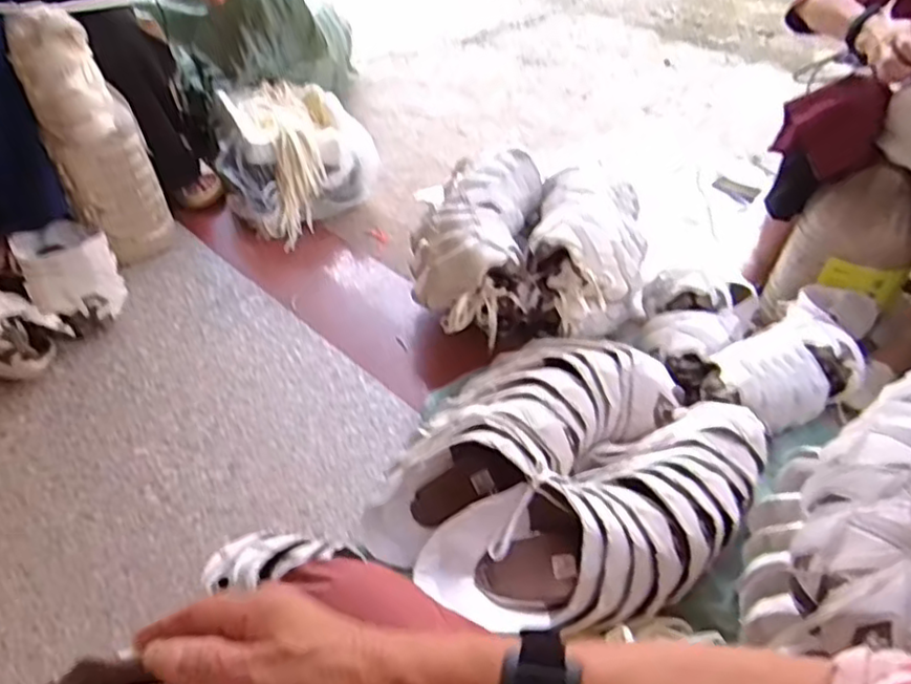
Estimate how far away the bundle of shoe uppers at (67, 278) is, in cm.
127.3
